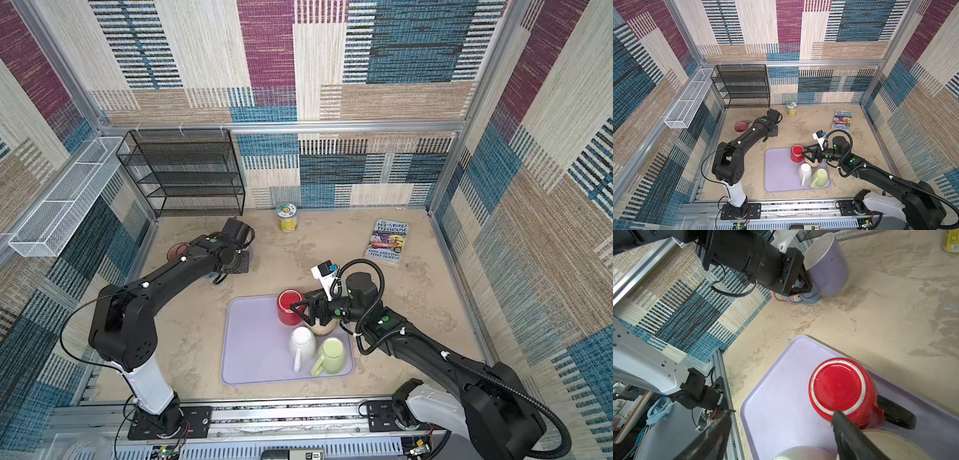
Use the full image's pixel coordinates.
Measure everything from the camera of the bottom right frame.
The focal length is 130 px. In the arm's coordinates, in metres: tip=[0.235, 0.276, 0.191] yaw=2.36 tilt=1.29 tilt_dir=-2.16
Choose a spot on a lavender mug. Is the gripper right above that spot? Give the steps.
Lavender mug: pixel (827, 268)
Spot straight below the gripper: (844, 448)
Gap right in the picture ≈ 0.084 m (as if seen from straight overhead; perspective puts the point's pixel left of the landing spot)
Gap up in the picture ≈ 0.246 m
Picture right, in the arm's axes = (cos(yaw), sin(yaw)) = (cos(2.36), sin(2.36)) = (-0.710, 0.704)
Picture up, in the arm's axes = (-sin(yaw), cos(yaw)) = (-0.704, -0.710)
Move = gap right × picture right + gap up × picture up = 0.084 × (-0.710, 0.704) + 0.246 × (-0.704, -0.710) = (-0.233, -0.116) m
Goal = tip + move = (0.235, 0.276) + (-0.233, -0.116) = (0.002, 0.160) m
Length of the move = √((-0.233)² + (-0.116)²) = 0.260 m
Lined up (within 0.02 m)? 0.260 ≥ 0.02, so no
